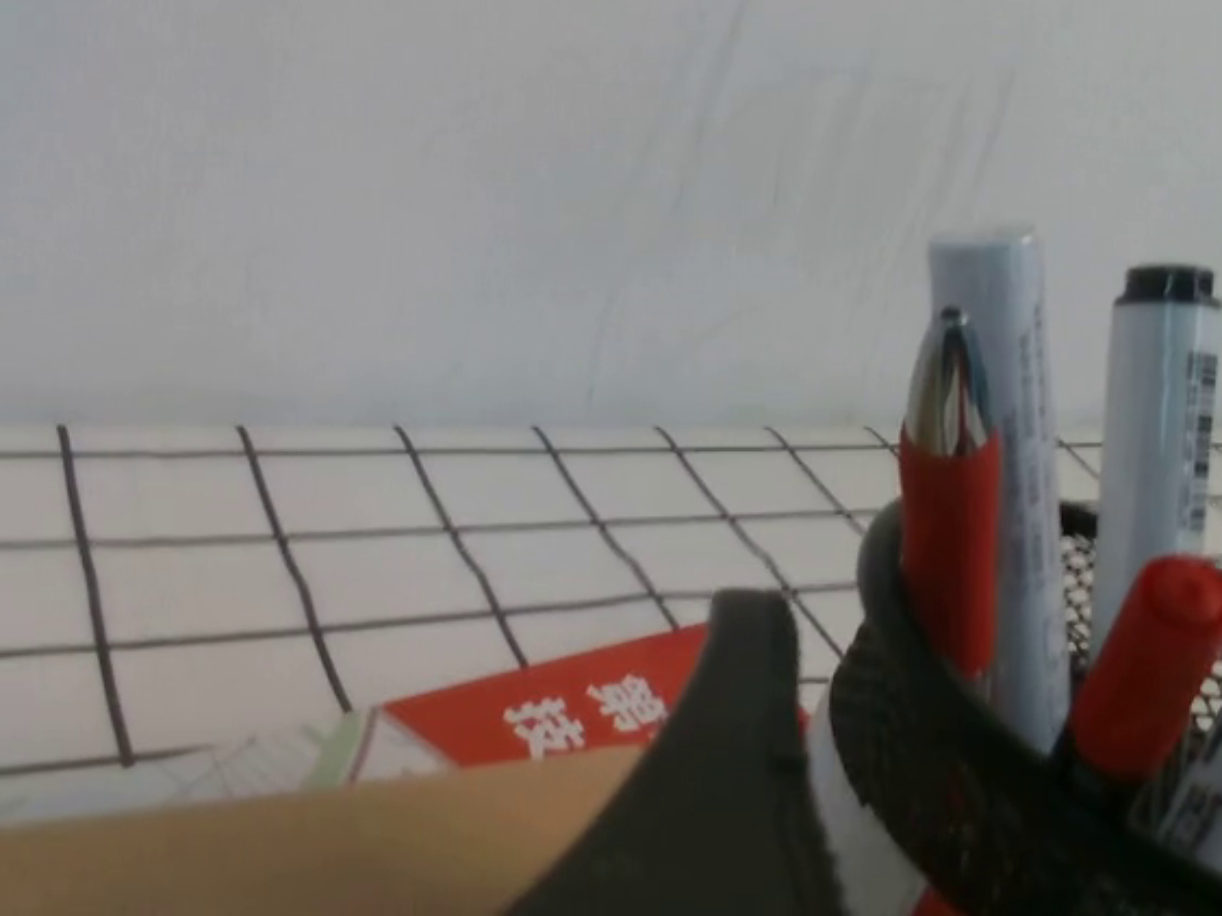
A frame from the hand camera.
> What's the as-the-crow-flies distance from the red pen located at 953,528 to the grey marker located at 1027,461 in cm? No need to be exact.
3 cm
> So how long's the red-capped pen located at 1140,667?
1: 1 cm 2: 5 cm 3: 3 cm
3: 3 cm
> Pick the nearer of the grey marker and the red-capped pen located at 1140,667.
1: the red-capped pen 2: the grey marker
1: the red-capped pen
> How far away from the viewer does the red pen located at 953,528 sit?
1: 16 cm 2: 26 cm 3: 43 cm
1: 16 cm
